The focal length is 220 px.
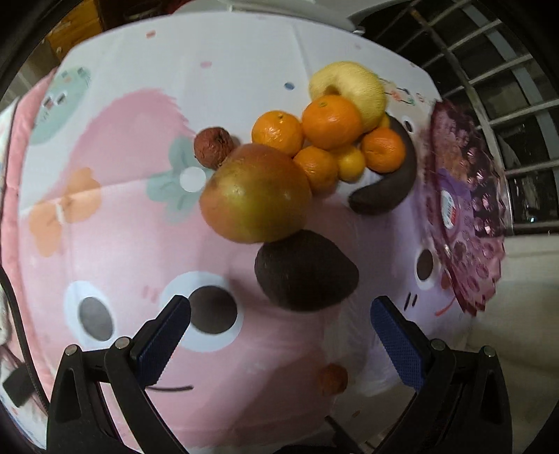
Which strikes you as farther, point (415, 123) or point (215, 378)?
point (415, 123)

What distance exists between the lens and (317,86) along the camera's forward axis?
148 millimetres

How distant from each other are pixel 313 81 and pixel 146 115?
0.491 feet

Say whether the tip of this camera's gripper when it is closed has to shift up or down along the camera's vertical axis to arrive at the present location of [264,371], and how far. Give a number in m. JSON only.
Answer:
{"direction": "down", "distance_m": 0.084}

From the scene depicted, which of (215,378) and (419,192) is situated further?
(419,192)

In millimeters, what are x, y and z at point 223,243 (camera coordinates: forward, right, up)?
(159, -41, -5)

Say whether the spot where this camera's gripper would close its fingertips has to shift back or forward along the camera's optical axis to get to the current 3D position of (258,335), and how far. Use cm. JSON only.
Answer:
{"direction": "forward", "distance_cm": 3.3}

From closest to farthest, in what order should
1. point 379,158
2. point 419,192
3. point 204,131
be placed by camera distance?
point 204,131, point 379,158, point 419,192

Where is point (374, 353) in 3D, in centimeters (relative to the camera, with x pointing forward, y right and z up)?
(19.6, 10.6, -12.9)

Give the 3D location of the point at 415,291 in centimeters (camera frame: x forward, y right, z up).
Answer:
(21.5, 16.4, -6.5)

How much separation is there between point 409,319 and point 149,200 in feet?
0.973

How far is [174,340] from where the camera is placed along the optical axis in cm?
8.8

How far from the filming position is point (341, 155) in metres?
0.159

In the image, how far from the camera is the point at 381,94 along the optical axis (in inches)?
5.01

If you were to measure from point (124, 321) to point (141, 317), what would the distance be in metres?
0.018

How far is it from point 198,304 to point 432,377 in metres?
0.155

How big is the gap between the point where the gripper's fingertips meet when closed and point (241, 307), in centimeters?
4.7

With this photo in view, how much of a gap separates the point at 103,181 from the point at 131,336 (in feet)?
0.431

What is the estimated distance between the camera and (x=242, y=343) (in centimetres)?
16.0

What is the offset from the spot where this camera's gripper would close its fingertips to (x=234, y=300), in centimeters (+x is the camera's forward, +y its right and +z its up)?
(2.9, -3.4, -1.4)

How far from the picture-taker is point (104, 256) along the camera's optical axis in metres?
0.131

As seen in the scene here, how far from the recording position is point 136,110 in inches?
5.44

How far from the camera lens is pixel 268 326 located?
0.166m

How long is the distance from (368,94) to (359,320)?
7.88 inches

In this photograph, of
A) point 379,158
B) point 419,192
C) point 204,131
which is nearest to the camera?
point 204,131

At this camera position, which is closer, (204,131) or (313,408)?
(204,131)

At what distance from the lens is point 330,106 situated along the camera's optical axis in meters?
0.124
